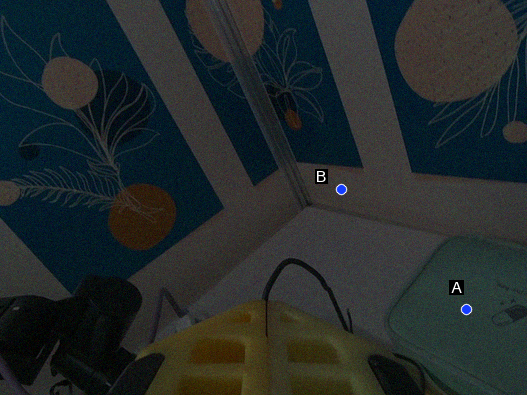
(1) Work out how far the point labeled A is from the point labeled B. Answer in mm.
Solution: 499 mm
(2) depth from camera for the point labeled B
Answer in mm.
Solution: 888 mm
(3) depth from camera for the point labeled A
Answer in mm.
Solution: 420 mm
